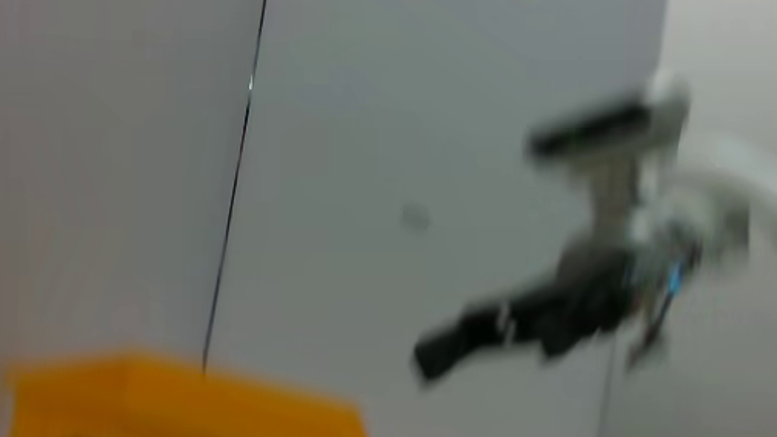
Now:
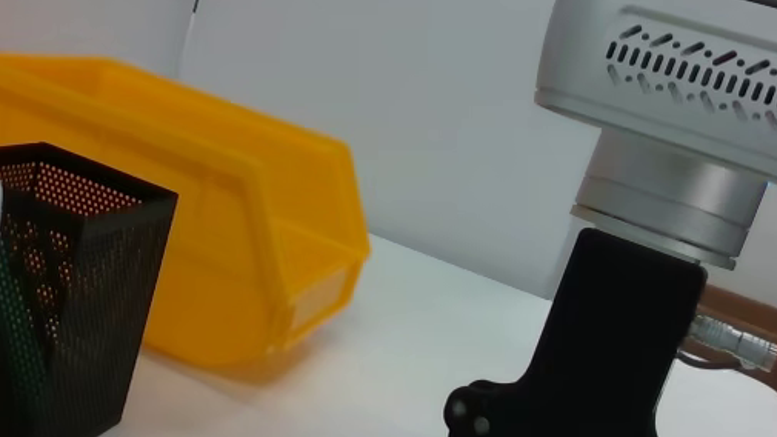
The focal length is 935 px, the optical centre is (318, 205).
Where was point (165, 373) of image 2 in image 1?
out of view
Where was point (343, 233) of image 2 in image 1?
out of view
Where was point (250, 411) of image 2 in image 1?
out of view
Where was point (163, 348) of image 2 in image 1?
out of view
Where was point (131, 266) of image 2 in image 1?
out of view
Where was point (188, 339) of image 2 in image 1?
out of view
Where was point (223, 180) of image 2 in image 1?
out of view
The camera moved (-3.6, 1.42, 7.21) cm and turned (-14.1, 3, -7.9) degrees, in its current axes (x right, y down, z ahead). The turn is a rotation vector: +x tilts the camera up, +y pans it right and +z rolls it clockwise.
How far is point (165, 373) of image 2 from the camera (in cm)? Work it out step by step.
In image 1: out of view, so can't triangulate
Depth by eye: about 47.5 cm
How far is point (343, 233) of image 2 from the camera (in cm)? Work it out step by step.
In image 1: out of view, so can't triangulate
Depth by eye: about 57.1 cm
